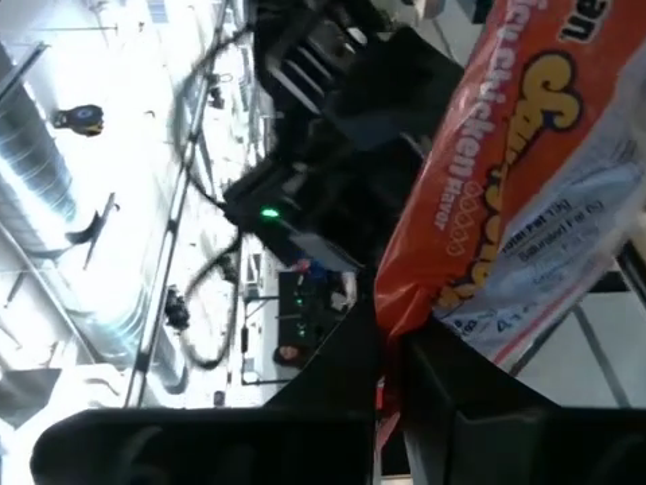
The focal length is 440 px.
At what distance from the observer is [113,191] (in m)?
3.493

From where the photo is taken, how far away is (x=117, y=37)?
370.5 cm

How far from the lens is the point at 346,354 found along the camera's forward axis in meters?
0.074

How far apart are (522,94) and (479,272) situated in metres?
0.037

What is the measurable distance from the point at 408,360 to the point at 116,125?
4.053 metres

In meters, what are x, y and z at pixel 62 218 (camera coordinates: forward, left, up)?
(2.679, 1.547, 0.140)

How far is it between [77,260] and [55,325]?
58.9 centimetres

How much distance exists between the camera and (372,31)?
21.2 cm

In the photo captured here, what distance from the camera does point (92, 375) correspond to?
2.718m

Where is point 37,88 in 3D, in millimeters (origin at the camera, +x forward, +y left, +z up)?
(2874, 1817, 983)

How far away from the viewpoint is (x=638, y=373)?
1615mm

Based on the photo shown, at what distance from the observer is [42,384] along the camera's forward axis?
2.413m

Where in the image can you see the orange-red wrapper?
[548,177]

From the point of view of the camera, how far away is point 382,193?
9.93 inches

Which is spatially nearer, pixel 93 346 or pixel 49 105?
pixel 49 105

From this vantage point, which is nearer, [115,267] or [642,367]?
[642,367]

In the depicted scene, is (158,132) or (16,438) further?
(158,132)

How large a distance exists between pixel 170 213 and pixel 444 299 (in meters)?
4.366
